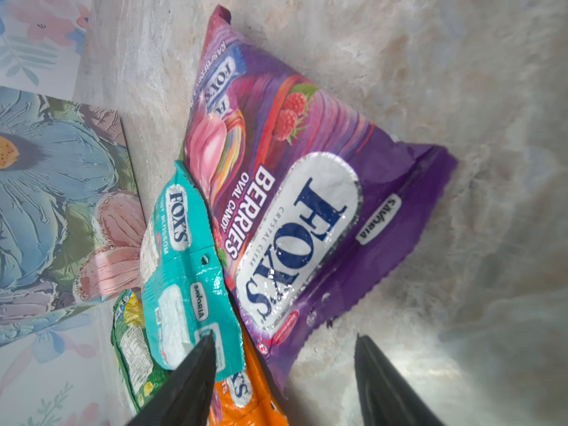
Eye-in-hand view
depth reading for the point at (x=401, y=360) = 10.9 cm
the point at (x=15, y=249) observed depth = 19.5 cm
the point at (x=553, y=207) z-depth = 7.5 cm
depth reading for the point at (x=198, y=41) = 18.7 cm
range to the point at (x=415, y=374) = 10.5 cm
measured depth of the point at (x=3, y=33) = 37.6 cm
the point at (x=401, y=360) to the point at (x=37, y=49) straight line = 65.2 cm
